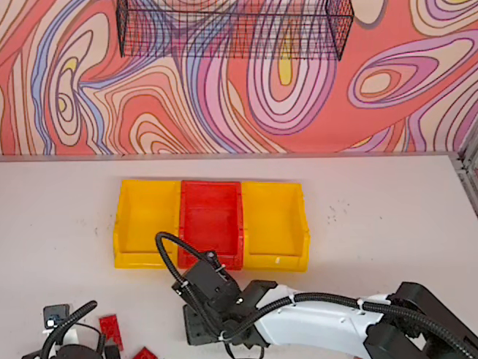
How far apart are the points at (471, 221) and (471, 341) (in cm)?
69.0
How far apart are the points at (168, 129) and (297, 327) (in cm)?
71.3
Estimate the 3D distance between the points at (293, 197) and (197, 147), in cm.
29.1
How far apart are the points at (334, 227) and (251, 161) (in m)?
0.27
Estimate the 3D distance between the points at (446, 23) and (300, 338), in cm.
75.6
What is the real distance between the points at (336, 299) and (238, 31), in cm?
64.2
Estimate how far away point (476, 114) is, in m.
1.22
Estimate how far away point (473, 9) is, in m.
1.02
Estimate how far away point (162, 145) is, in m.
1.27
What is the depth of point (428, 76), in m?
1.14
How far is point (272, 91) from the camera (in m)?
1.17
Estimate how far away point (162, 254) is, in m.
0.77
